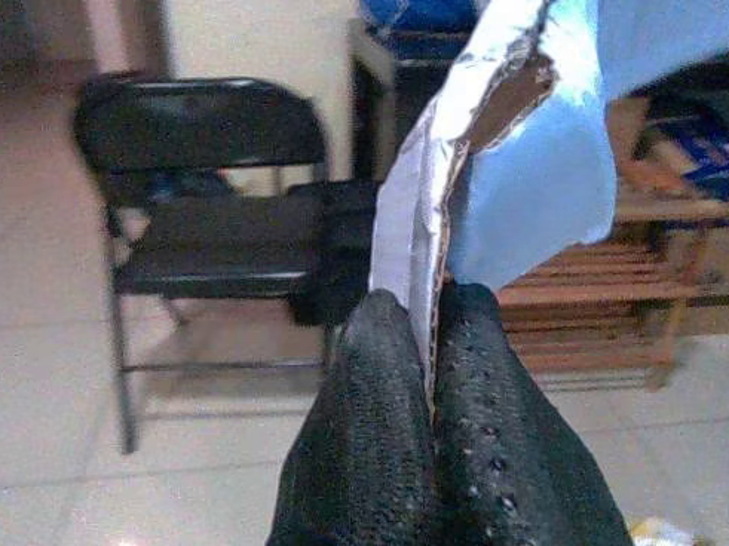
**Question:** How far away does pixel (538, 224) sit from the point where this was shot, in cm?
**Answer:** The camera sees pixel (538, 224) at a depth of 10.1 centimeters.

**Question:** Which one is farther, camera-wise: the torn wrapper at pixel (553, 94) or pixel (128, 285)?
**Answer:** Seen from the camera, of the torn wrapper at pixel (553, 94) and pixel (128, 285) the further one is pixel (128, 285).

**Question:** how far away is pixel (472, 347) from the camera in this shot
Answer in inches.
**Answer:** The depth of pixel (472, 347) is 2.9 inches.

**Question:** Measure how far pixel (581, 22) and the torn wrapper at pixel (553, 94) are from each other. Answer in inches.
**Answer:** Between pixel (581, 22) and the torn wrapper at pixel (553, 94), the distance is 0.7 inches.

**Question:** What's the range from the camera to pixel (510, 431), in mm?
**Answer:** The distance between the lens and pixel (510, 431) is 61 millimeters.

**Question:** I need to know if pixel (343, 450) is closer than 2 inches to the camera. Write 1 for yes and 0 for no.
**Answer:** 0

